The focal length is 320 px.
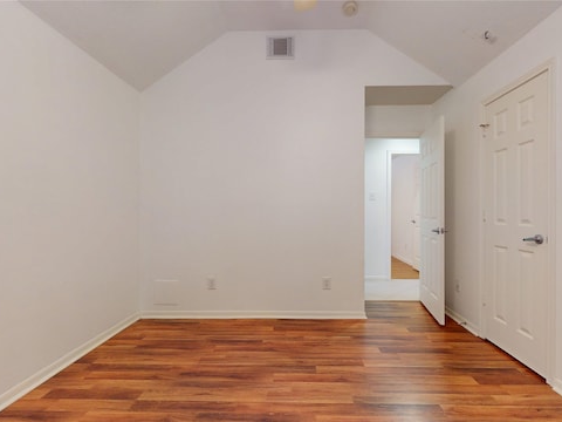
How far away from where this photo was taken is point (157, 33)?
2.84 m

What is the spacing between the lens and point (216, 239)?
3.41 metres

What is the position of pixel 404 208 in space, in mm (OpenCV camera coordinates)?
(2813, -64, 7216)

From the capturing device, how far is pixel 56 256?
2324 mm

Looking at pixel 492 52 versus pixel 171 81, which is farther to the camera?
pixel 171 81

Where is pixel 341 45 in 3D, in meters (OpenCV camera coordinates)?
(0.63, -1.70, 3.30)

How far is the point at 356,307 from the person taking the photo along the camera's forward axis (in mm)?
3309

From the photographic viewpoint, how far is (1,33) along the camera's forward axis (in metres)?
1.92

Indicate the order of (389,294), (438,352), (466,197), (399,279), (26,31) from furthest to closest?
(399,279) → (389,294) → (466,197) → (438,352) → (26,31)

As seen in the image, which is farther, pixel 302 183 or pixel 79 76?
pixel 302 183

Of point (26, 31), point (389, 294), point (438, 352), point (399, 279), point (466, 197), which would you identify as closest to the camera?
point (26, 31)

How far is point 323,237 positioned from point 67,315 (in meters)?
2.25

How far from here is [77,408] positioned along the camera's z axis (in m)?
1.87

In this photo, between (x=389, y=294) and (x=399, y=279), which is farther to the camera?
(x=399, y=279)

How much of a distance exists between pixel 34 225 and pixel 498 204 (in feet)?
11.0

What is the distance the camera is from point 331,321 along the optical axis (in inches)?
127

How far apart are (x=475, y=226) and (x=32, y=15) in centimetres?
369

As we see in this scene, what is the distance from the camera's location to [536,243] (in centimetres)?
211

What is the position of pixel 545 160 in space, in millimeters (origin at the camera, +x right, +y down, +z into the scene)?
(1735, -333, 2050)

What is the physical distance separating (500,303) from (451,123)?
186 cm

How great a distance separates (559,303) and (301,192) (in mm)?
2204

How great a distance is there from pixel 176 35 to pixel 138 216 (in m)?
1.78

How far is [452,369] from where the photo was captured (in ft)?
7.26
